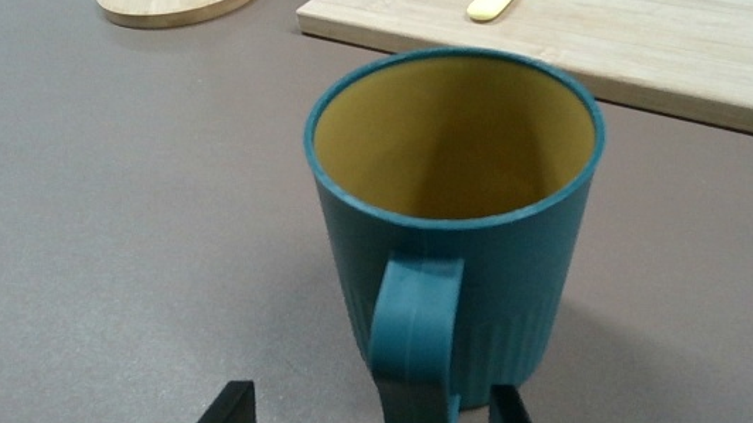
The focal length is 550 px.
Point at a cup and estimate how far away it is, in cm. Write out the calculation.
Pixel: (453, 156)
Endpoints: (431, 48), (519, 383)
Size in the image = √((519 − 431)² + (383 − 48)²) = 346 px
Real size ≈ 11.5 cm
Distance = focal length × real size ÷ size in the image = 550 × 11.5 ÷ 346 = 18.3 cm
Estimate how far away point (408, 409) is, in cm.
13.1
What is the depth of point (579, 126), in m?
0.158
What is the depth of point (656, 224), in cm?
25.1
